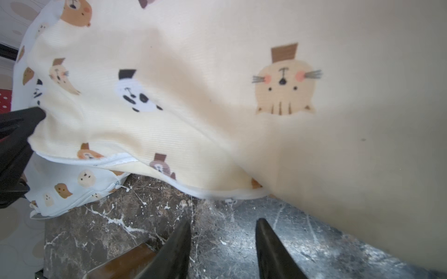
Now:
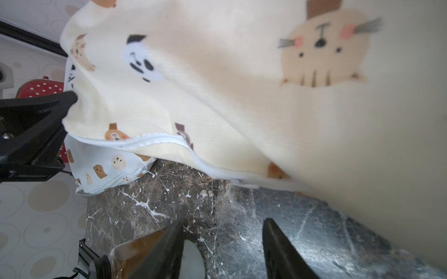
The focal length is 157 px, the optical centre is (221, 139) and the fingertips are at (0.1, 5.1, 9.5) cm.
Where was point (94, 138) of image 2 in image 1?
[66, 157]
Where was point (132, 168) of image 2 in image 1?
[103, 184]
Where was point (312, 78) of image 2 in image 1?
[279, 108]
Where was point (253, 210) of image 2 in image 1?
[232, 215]
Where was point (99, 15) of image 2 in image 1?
[72, 35]
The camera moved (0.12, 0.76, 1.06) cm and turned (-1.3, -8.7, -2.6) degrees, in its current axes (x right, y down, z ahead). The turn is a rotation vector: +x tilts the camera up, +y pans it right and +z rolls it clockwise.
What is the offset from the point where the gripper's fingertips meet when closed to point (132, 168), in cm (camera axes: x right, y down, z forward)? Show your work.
Match in image 1: (103, 184)
Lens distortion: small
Without the rotation = (103, 184) rotated by (1.3, 8.7, 2.6) degrees = (136, 172)
Disparity in x = 136 − 132 = 4 px, too small to triangulate
Estimated depth ≈ 29.9 cm
Right of the camera ≈ -17.1 cm
Down from the camera ≈ 5.2 cm
From the fingertips = (right, down, depth) − fingertips = (-17.1, 5.2, 29.9) − (0.1, 5.1, 9.5) = (-17.2, 0.1, 20.4) cm
Between the fingers? no
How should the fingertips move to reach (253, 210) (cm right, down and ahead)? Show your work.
Match in image 1: (232, 215)
Lens distortion: small
Without the rotation = (232, 215) rotated by (1.3, 8.7, 2.6) degrees = (253, 213)
Disparity in y = 213 − 210 = 3 px, too small to triangulate
Estimated depth ≈ 18.2 cm
Right of the camera ≈ 3.7 cm
Down from the camera ≈ 7.8 cm
From the fingertips = (right, down, depth) − fingertips = (3.7, 7.8, 18.2) − (0.1, 5.1, 9.5) = (3.6, 2.7, 8.7) cm
Between the fingers? no
